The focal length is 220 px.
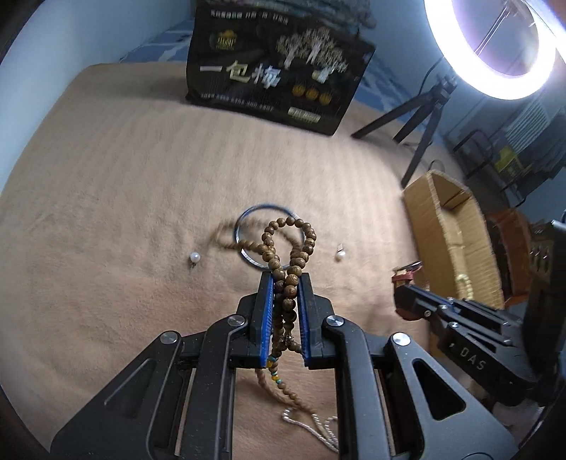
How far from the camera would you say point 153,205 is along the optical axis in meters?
0.188

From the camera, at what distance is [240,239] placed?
20.3 cm

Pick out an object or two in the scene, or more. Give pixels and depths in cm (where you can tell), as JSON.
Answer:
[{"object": "thin silver chain", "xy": [314, 432]}, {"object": "tripod", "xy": [433, 121], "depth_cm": 25.4}, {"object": "black snack bag", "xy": [276, 81], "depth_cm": 25.1}, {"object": "blue bangle", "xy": [248, 230]}, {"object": "blanket", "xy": [106, 177], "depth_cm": 18.0}, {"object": "ring light", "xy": [495, 50]}]

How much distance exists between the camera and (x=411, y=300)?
0.149 metres

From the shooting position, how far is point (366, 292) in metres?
0.217

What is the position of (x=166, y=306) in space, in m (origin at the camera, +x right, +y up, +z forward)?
(-0.098, -0.070, 0.155)

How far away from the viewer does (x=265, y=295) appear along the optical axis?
0.095m

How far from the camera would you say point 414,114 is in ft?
1.017

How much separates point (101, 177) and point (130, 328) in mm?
165

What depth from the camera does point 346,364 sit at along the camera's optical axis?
54mm

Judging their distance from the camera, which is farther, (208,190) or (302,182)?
(302,182)

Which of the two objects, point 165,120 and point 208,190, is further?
point 165,120

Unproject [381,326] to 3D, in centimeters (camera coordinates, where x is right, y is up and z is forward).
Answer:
(10.7, -11.3, 20.3)

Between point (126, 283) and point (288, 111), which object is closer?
point (126, 283)

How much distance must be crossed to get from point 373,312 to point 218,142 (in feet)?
0.871

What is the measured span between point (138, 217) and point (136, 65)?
1.165 feet

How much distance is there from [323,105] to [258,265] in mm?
235

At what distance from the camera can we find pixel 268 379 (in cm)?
15.6
